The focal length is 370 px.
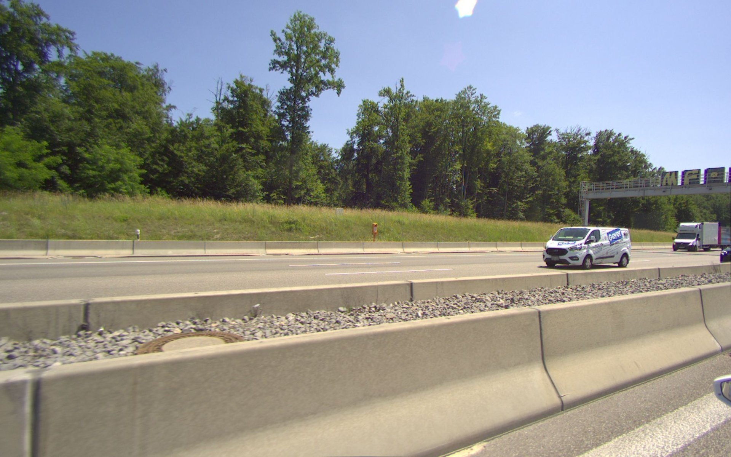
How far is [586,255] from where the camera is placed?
58.8ft

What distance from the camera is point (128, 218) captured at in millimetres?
24585

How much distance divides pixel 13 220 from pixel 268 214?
15031 millimetres

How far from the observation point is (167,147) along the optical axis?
39813 mm

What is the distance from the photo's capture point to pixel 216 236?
25590mm

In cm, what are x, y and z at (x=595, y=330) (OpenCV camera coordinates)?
(233, 98, 385)

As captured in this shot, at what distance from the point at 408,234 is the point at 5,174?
31.5 metres

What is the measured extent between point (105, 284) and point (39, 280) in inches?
80.5

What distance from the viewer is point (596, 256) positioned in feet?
58.5

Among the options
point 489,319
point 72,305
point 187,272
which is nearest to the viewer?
point 489,319

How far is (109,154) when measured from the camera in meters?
32.2

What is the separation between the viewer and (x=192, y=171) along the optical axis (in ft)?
129

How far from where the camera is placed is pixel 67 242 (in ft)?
60.7

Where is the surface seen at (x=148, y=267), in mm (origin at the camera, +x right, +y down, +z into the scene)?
(-7950, 1241, 13565)

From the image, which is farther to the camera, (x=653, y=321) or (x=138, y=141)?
(x=138, y=141)

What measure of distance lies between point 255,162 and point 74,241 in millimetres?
41714

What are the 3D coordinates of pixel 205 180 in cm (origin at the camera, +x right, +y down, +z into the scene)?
(-1868, -557, 4302)

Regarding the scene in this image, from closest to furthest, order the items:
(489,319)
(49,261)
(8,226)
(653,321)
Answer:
(489,319) → (653,321) → (49,261) → (8,226)

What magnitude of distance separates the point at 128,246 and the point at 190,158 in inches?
830

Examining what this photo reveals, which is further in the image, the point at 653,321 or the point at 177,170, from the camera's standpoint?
the point at 177,170

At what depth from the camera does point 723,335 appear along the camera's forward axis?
5180 millimetres

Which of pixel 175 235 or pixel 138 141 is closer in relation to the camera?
pixel 175 235

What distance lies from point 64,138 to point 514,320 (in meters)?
42.5
